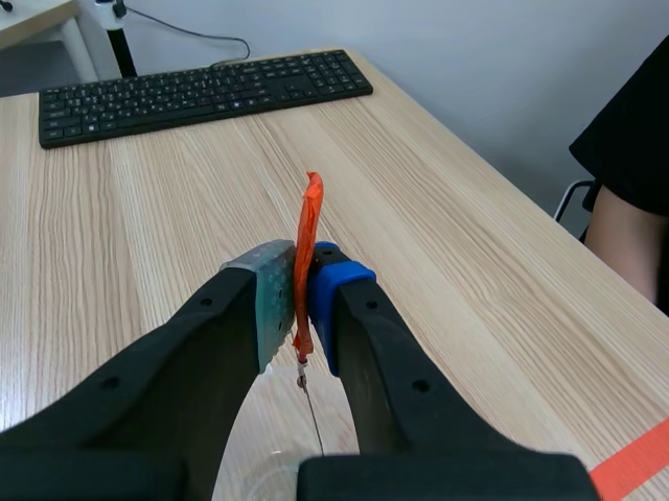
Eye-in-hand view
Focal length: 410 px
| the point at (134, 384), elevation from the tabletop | 22 cm |
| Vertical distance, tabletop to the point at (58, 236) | 0 cm |
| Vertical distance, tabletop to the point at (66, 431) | 23 cm |
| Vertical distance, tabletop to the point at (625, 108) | 6 cm |
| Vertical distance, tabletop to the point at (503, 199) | 0 cm |
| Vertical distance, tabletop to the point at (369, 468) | 24 cm |
